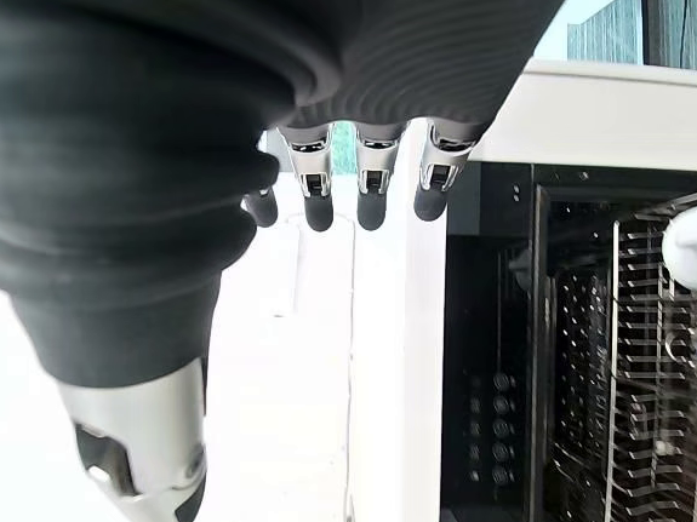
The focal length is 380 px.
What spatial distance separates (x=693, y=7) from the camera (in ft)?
2.902

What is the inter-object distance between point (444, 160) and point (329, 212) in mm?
69

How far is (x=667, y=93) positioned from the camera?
1.350 feet

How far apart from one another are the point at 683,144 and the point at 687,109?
0.037 m

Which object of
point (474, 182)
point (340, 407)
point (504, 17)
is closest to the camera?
point (504, 17)

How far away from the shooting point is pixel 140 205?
0.047 m

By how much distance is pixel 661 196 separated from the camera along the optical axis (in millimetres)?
412

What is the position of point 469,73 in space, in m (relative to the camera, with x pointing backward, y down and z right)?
(-0.078, -0.037, 0.024)

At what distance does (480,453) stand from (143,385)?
1.341 ft

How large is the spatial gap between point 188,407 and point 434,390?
0.313 meters

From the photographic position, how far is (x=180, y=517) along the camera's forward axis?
0.255ft

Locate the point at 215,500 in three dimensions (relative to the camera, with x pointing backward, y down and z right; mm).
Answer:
(-841, 551, -306)

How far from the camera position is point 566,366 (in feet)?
1.322

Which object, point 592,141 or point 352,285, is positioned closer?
point 592,141

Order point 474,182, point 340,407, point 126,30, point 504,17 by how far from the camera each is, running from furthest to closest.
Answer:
point 340,407 > point 474,182 > point 504,17 > point 126,30

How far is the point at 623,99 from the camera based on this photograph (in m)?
0.407

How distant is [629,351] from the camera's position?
40.8cm

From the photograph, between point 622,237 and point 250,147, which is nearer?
point 250,147

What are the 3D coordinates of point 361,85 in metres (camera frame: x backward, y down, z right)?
(-0.078, -0.035, 0.003)

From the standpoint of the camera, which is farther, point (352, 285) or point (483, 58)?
point (352, 285)

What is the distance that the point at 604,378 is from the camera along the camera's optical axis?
0.406 m

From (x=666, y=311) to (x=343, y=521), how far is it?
80.3 cm

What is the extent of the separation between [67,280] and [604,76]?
0.502 meters
